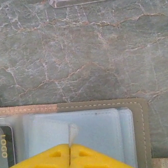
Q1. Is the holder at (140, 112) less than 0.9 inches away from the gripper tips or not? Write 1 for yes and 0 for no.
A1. 0

